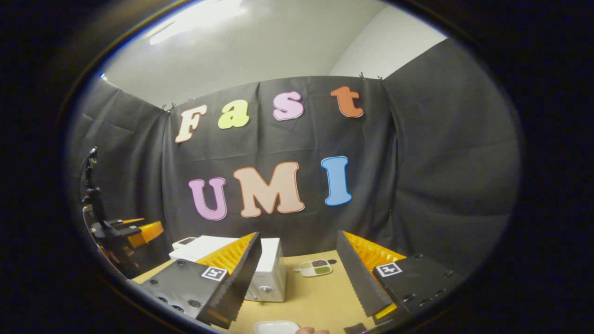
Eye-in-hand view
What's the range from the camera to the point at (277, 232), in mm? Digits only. 815
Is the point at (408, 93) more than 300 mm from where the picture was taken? yep
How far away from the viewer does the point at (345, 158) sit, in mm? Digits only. 884
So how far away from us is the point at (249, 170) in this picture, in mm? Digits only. 847
